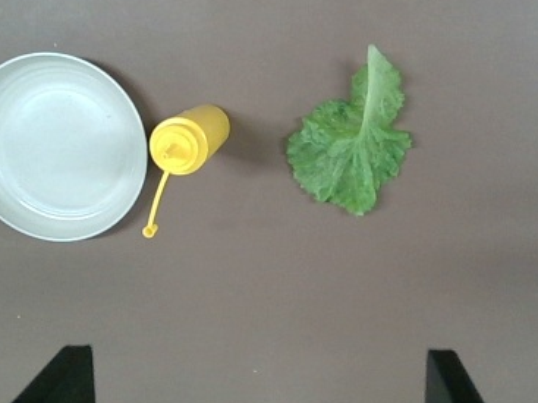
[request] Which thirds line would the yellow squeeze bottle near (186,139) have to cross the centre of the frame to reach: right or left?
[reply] Right.
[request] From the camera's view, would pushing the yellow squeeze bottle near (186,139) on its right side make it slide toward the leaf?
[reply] No.
